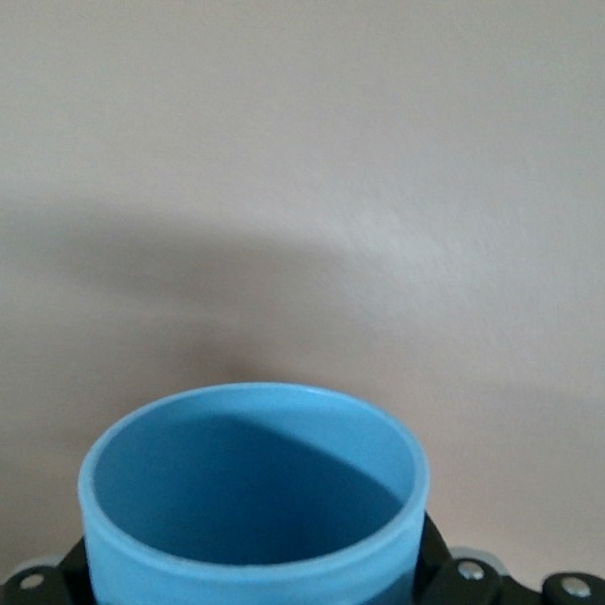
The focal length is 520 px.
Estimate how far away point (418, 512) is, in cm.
10.8
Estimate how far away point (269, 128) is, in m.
0.275
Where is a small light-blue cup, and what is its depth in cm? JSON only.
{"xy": [254, 511], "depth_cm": 16.0}
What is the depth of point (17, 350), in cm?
29.0
